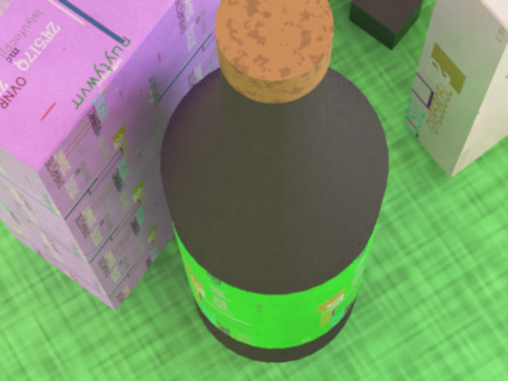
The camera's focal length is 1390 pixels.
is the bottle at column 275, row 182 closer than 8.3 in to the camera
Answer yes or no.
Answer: No.
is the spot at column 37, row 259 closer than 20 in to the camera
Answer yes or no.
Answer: No.
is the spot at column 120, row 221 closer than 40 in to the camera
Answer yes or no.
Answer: Yes.
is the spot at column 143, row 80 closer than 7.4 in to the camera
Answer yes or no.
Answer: No.
